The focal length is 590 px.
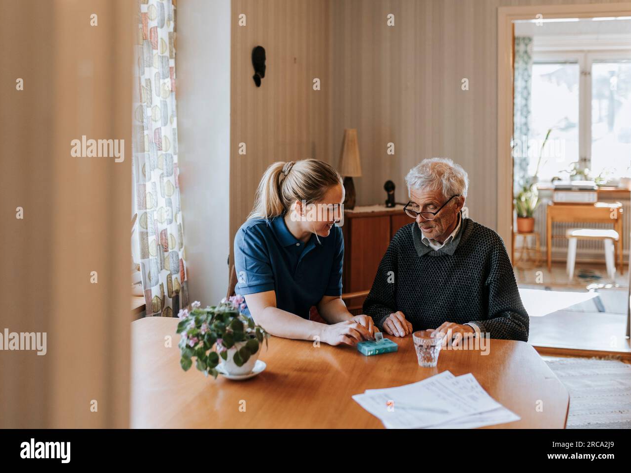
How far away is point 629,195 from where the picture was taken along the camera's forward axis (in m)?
7.41

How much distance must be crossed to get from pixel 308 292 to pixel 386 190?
226cm

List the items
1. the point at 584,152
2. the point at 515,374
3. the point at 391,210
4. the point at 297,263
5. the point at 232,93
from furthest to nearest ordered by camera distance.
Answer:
the point at 584,152 > the point at 391,210 > the point at 232,93 > the point at 297,263 > the point at 515,374

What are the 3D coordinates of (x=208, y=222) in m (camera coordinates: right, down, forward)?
(-0.53, -0.07, 2.87)

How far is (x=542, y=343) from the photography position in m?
4.26

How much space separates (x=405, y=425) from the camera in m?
1.16

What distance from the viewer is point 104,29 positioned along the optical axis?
51 centimetres

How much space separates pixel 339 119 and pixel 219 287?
208 centimetres

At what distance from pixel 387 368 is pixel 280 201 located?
76 cm

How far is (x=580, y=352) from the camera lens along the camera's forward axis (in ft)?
13.4

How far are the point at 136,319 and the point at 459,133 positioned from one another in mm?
2852

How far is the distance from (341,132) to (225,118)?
5.97 ft

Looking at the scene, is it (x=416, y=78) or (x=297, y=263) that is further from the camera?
(x=416, y=78)

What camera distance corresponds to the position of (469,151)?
14.1ft

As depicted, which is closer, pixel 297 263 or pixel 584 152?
pixel 297 263

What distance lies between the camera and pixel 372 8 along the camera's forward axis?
14.3ft

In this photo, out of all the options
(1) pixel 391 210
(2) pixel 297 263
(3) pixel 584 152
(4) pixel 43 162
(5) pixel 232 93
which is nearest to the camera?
(4) pixel 43 162

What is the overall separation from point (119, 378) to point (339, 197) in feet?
4.81

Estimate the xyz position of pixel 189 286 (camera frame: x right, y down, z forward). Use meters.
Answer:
(-0.63, 0.25, 2.95)

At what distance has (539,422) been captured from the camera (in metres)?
1.18

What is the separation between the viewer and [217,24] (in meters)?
2.77

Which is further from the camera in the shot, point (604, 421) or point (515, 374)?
point (604, 421)

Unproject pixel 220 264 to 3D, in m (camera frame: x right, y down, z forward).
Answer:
(-0.47, 0.14, 2.88)
